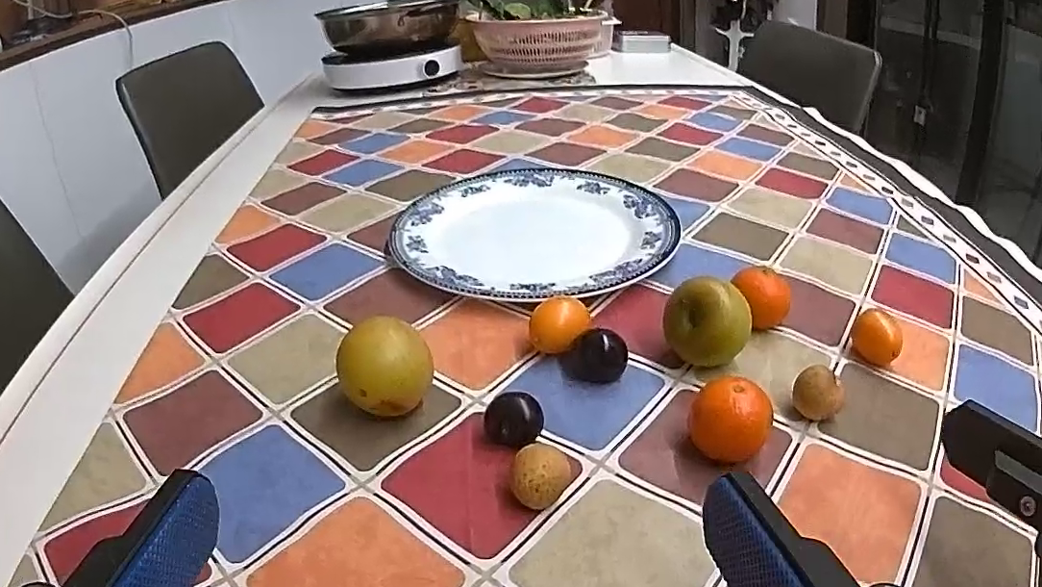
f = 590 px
Of the dark plum and the small tan fruit, the lower depth value goes to the small tan fruit.
Looking at the empty white plate and the green pear located at column 707, row 321, the one further back is the empty white plate.
The range from the camera to the long desk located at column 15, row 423 is 31 cm.
The distance between the camera and the yellow-green pear located at column 384, row 365 comes out to 28 cm.
The yellow-green pear located at column 384, row 365 has a width of 5 cm.
